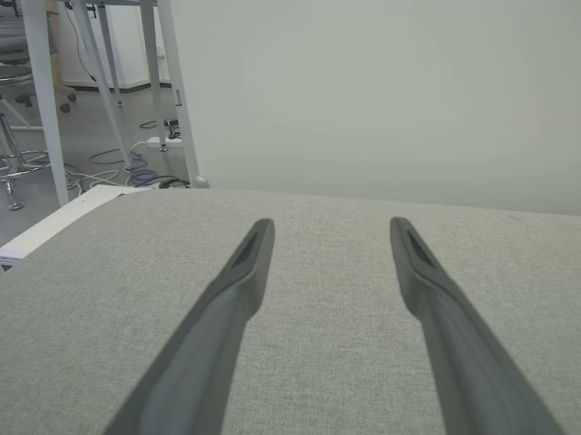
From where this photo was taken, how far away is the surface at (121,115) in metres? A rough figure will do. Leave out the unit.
2.23
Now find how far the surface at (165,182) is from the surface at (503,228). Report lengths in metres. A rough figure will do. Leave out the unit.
1.15
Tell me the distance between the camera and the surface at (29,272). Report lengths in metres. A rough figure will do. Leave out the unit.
0.34
